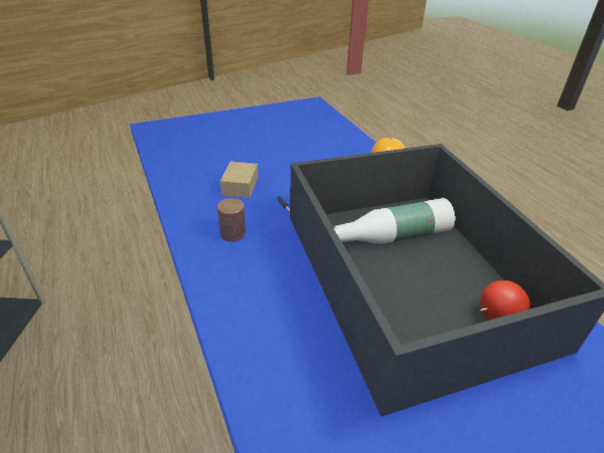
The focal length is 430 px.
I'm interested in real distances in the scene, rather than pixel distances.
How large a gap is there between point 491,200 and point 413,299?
208 mm

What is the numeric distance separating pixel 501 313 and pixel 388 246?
0.224m

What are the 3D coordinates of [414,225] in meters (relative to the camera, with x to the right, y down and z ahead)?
(0.193, -0.001, 0.730)

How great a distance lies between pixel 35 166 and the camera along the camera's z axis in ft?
8.298

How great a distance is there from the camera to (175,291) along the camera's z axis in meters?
1.797

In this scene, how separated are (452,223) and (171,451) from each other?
108.0 cm

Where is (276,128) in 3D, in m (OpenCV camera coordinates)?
(-0.065, -0.255, 1.111)

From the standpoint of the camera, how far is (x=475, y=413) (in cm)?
51.9

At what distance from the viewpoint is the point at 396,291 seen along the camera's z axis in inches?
26.30

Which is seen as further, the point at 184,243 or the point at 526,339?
the point at 184,243

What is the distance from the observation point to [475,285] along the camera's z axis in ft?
2.231

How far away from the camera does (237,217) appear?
2.387ft

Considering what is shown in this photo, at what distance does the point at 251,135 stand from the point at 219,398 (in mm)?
697

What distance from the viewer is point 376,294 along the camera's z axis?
662mm

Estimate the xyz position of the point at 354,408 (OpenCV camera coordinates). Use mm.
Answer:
(64, 218, 523)

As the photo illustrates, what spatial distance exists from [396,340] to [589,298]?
25.3 cm

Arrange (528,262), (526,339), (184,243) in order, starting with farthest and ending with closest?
1. (184,243)
2. (528,262)
3. (526,339)

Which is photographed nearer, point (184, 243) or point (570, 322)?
point (570, 322)

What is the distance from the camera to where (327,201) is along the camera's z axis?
0.801 metres

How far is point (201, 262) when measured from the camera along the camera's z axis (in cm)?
71.5

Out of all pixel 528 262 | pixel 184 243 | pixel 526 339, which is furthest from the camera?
pixel 184 243

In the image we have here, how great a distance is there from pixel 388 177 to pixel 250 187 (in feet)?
0.885

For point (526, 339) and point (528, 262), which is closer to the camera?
point (526, 339)
